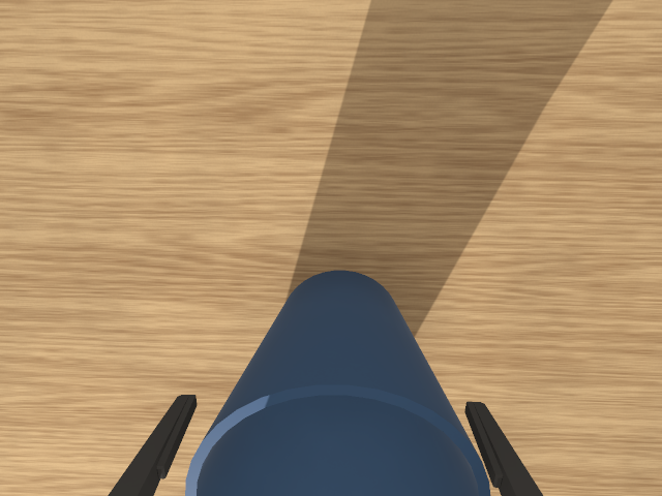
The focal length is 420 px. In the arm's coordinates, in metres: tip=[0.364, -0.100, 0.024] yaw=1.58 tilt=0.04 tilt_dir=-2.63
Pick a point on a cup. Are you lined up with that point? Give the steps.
Cup: at (337, 434)
Spot straight below the gripper: (335, 299)
Offset right in the image ≈ 0.003 m
Offset up in the image ≈ -0.045 m
Image right, in the arm's axes = (cos(yaw), sin(yaw)) = (cos(1.58), sin(1.58)) = (-0.009, 1.000)
Image up, in the arm's axes = (-sin(yaw), cos(yaw)) = (-1.000, -0.009)
Move = offset right · image right + offset up · image up = 0.003 · (-0.009, 1.000) + (-0.045) · (-1.000, -0.009) = (0.045, 0.003) m
Target = tip + move = (0.364, -0.100) + (0.045, 0.003) = (0.409, -0.097) m
Distance to move = √(0.045² + 0.003²) = 0.045 m
Lined up (within 0.02 m)? 0.045 ≥ 0.02, so no
